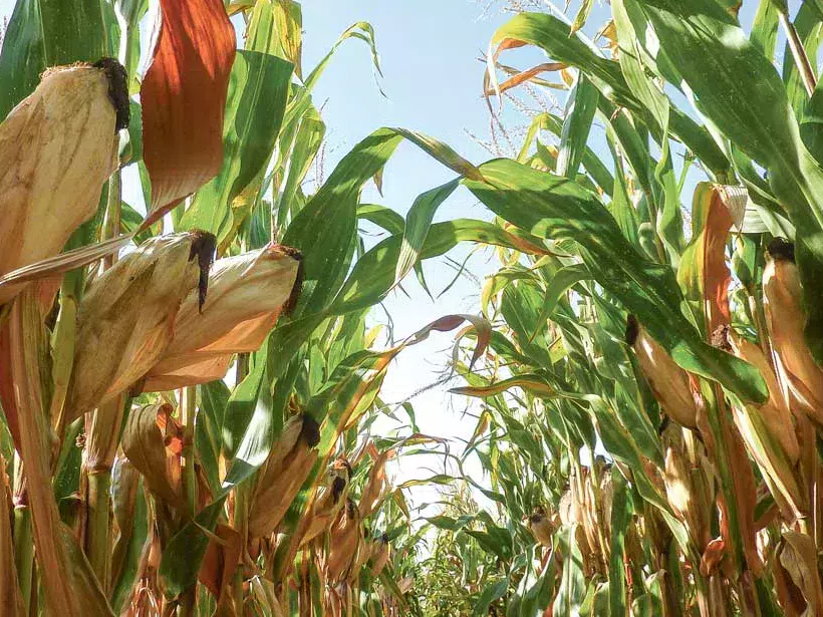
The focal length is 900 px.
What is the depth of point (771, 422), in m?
1.080
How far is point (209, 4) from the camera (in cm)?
78.7
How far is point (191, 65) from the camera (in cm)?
79.0
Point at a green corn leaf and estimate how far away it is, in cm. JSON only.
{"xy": [611, 265], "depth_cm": 116.1}
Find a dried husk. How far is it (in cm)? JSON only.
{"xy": [19, 207], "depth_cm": 60.0}
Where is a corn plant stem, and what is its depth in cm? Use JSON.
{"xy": [101, 480], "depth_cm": 85.8}
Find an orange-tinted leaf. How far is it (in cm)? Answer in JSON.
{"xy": [710, 252], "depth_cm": 113.1}
